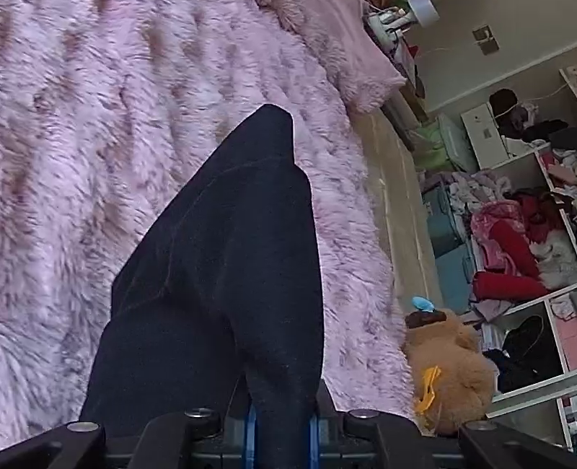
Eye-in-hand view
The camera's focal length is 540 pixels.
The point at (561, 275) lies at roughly 1.97 m from the camera.
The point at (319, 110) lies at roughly 0.78 m from the camera.
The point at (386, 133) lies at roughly 1.39 m from the camera.
